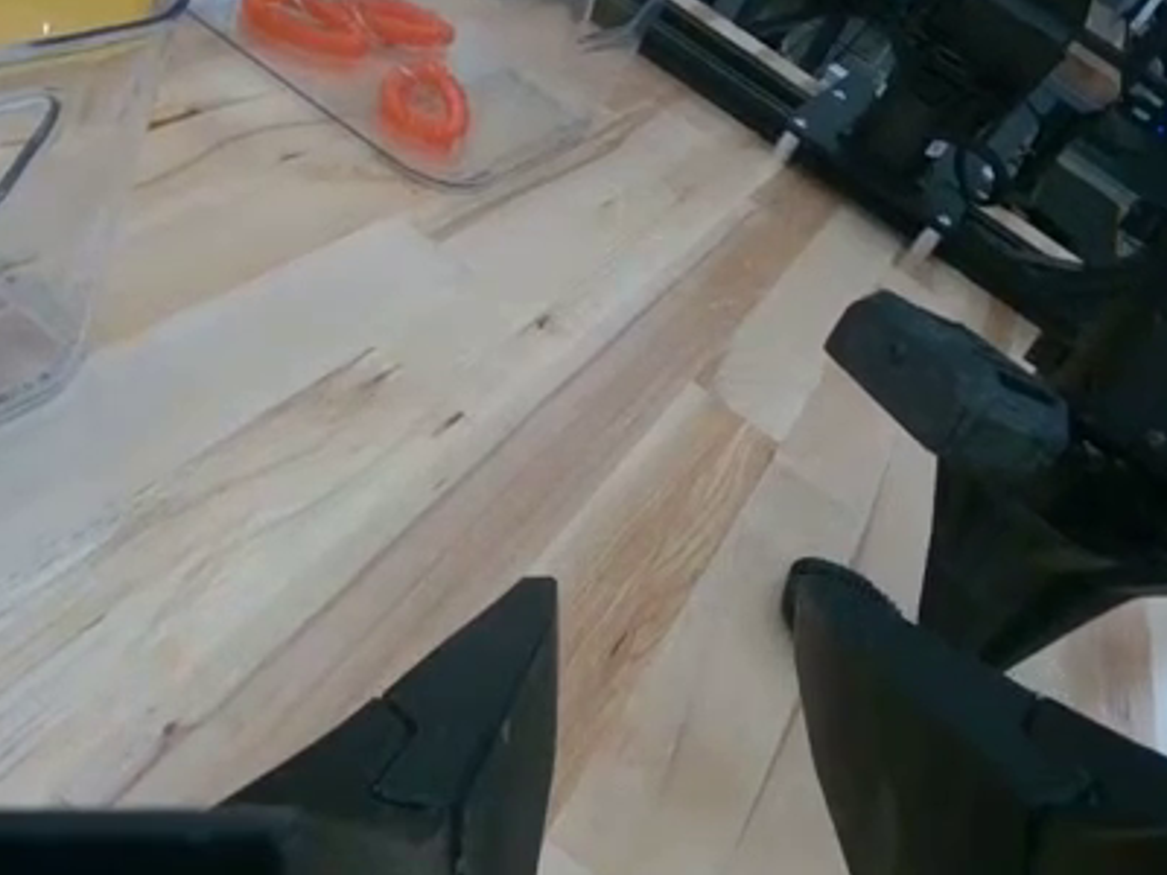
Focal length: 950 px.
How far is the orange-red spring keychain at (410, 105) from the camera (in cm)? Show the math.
Physical size ≈ 4.0 cm
Endpoints: (380, 105), (465, 105)
Size in the image = 465 - 380 = 85 px
Depth = focal length · physical size / size in the image = 950 · 4.0 / 85 = 44.7 cm
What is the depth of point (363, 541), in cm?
26.4
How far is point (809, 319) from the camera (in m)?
0.476
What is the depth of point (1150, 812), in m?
0.058
